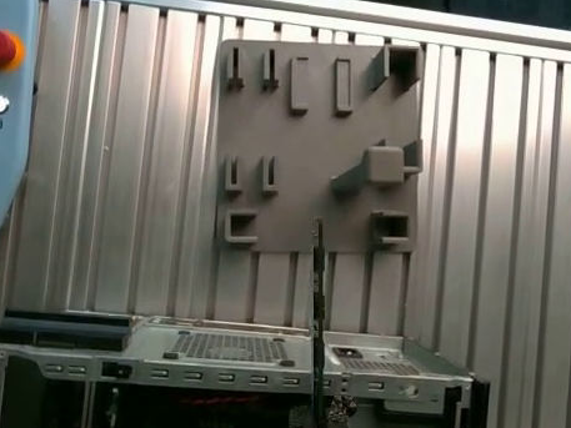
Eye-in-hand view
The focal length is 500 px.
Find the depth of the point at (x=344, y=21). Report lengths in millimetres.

530 mm

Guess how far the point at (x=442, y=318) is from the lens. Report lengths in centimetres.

52.1 cm

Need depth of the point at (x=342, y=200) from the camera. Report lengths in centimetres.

51.2 cm

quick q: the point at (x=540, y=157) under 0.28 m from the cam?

nope

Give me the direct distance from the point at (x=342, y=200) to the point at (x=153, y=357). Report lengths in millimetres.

258 mm

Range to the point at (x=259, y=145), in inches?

19.9 in

